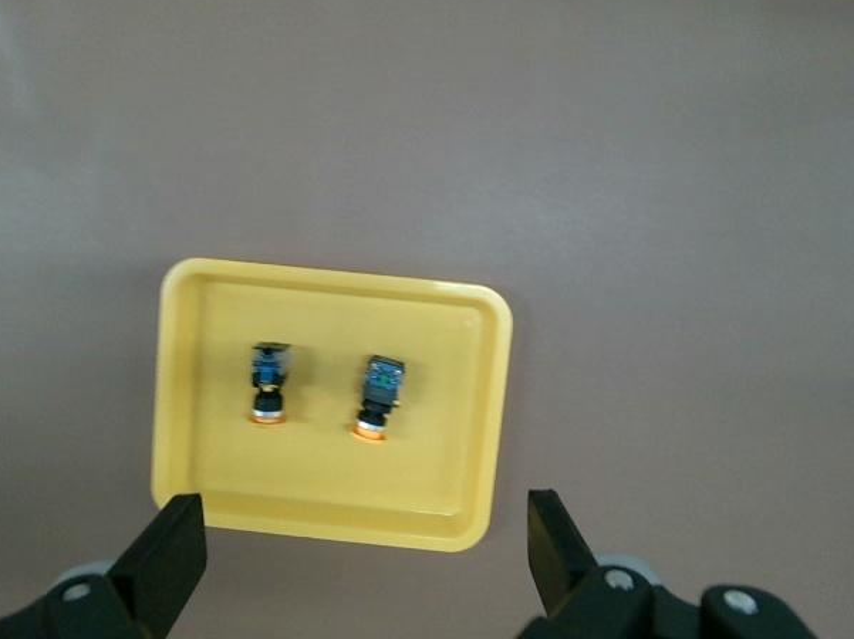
forward gap from the gripper tips along the tool axis to the yellow tray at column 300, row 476 ... 38.4 cm
hand lateral shift for the yellow tray ... 9.0 cm left
